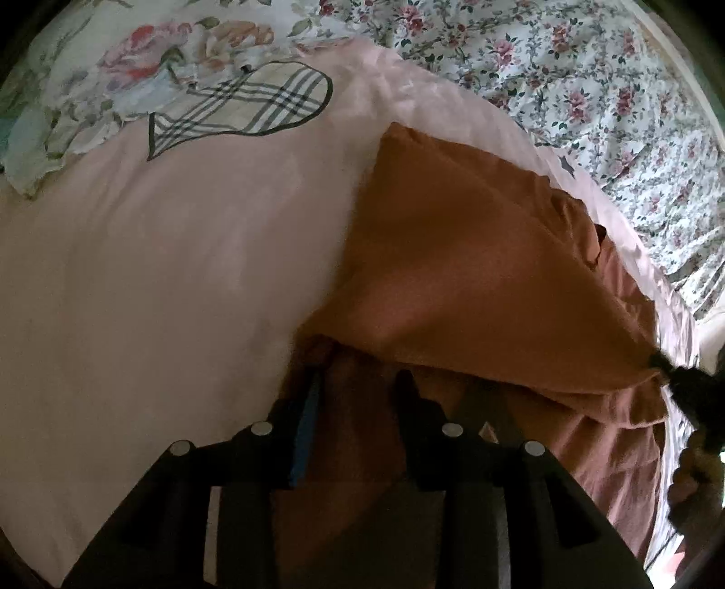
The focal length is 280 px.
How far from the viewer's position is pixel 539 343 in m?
0.14

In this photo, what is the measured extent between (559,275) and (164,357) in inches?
9.54

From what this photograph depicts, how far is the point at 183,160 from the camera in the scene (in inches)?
6.10

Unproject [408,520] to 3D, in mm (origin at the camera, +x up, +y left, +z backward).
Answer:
(-104, -23, -99)

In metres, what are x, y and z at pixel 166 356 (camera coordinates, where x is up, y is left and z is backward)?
(-0.028, 0.095, -0.111)

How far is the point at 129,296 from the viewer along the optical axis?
0.11 m

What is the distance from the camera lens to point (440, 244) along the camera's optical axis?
0.470 ft

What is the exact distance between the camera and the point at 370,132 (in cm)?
20.9

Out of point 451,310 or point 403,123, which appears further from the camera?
point 403,123

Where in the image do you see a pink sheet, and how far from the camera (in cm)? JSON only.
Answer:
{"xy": [159, 272], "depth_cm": 12.5}

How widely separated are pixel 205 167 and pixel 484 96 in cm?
40.5

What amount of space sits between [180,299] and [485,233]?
176 millimetres

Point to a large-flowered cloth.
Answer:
(91, 82)

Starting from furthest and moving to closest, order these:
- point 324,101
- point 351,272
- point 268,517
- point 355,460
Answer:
1. point 324,101
2. point 351,272
3. point 355,460
4. point 268,517

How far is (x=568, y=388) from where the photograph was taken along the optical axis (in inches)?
5.40

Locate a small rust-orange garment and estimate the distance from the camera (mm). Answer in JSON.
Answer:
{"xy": [453, 272], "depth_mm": 139}

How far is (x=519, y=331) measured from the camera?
14.0cm

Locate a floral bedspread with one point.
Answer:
[567, 91]

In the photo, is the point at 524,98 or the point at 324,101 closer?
the point at 324,101

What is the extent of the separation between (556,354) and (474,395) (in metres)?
0.06

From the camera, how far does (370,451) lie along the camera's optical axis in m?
0.11
